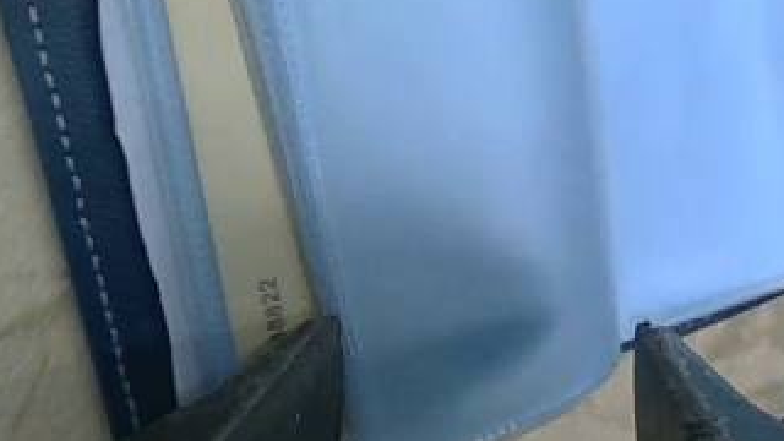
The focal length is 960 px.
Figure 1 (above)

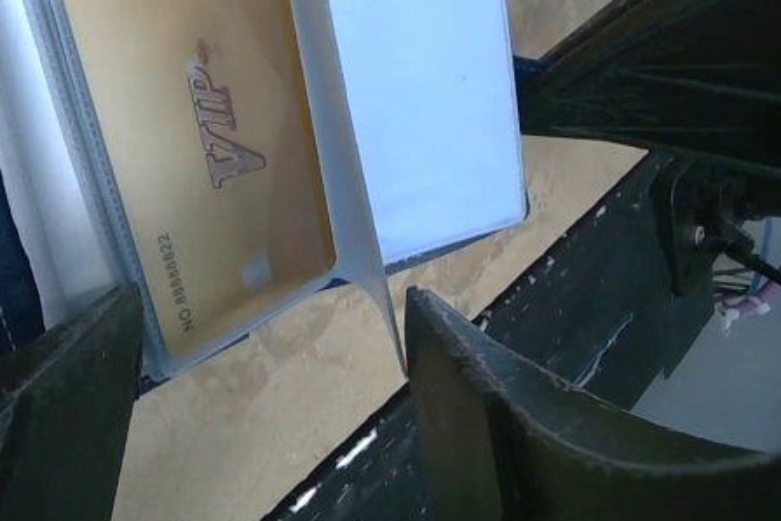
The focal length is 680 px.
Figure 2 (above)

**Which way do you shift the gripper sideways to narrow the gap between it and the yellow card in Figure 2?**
left

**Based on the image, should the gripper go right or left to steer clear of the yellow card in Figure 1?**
right

